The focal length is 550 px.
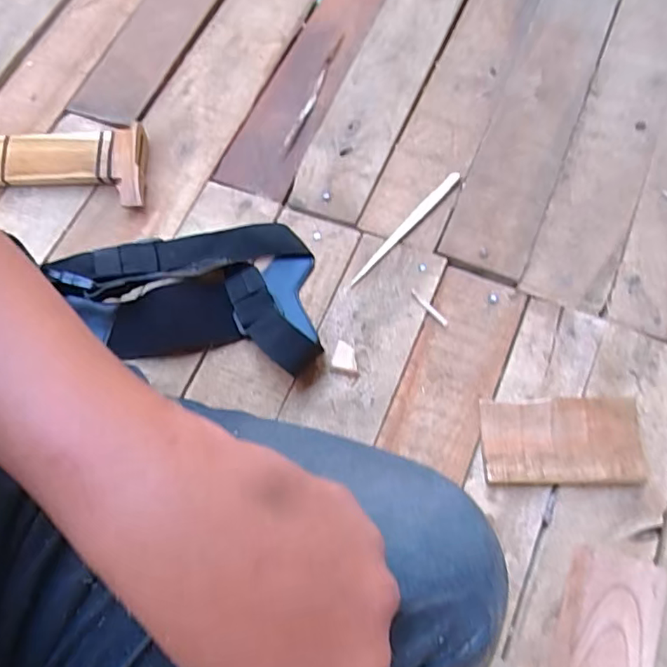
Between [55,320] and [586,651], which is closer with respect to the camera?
[55,320]

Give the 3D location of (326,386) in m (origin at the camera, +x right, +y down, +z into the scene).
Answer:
(-0.007, 0.050, 0.519)

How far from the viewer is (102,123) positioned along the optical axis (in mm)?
627

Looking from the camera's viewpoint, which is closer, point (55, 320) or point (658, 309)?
point (55, 320)

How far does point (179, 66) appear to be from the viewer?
66.3cm

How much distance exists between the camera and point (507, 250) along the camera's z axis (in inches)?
22.28

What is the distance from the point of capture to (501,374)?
1.706 ft

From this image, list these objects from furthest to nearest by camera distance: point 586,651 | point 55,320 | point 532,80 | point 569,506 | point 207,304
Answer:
point 532,80 > point 207,304 > point 569,506 > point 586,651 > point 55,320

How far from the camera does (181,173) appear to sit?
611 mm

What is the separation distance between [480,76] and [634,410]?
0.42 m

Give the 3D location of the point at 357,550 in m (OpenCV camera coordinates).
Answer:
(0.009, 0.078, 0.195)

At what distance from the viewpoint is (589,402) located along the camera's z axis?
19.46 inches

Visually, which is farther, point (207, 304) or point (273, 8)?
point (273, 8)

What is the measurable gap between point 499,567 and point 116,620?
19.5 centimetres

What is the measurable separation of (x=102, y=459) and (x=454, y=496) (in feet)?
0.61

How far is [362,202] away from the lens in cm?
59.2

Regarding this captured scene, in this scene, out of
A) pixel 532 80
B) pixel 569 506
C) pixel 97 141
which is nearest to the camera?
pixel 569 506

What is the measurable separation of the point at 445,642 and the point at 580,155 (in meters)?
0.54

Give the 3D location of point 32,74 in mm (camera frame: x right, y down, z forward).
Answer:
(-355, -305, 661)

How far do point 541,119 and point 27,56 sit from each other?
0.61m

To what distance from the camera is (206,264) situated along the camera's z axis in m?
0.55

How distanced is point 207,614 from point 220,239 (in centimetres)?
45.4

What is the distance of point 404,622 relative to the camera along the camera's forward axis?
24.8 cm
